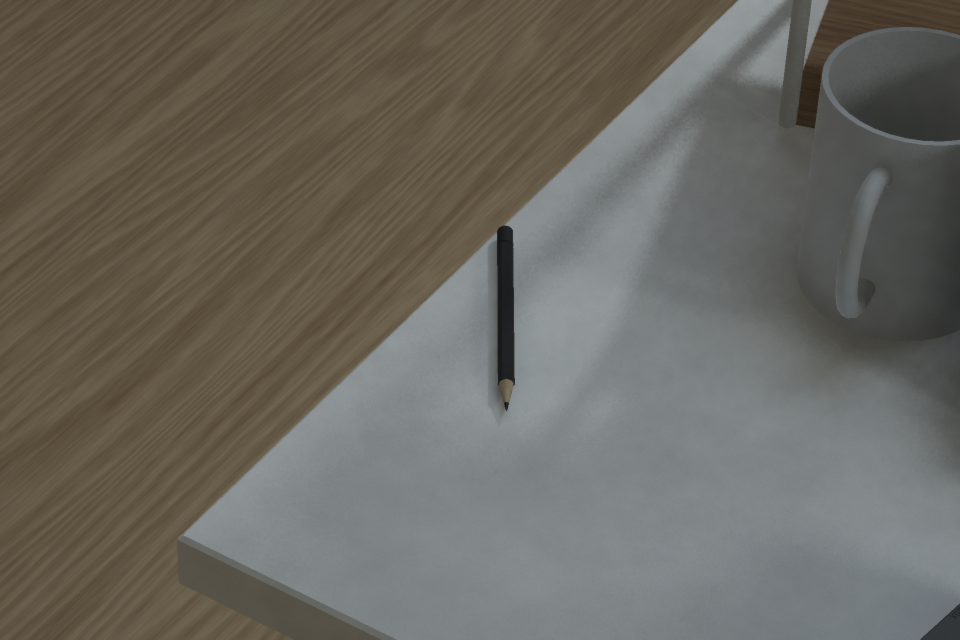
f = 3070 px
Q1. What distance is the surface at (724, 0) from the camera at?
A: 5.47 m B: 3.02 m
A1. B

Q2. What distance is the pencil at (505, 313) from the camera at?
A: 1.42 m B: 2.88 m C: 5.85 m D: 11.89 m
A2. A

Q3. What distance is the surface at (248, 150) from the camera at?
A: 3.96 m B: 2.81 m
A3. B

Q4. What distance is the surface at (373, 438) from the camera at?
A: 2.48 m B: 1.36 m
A4. B

